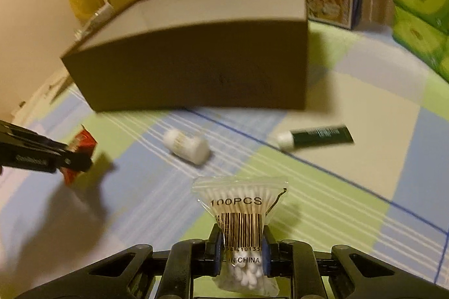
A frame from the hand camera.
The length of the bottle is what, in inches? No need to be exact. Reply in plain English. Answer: It's about 2 in long.
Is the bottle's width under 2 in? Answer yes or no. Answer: Yes
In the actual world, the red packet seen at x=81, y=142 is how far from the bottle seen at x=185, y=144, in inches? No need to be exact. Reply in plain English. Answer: Estimated: 5 in.
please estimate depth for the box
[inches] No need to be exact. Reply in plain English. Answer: The depth is 10 in.
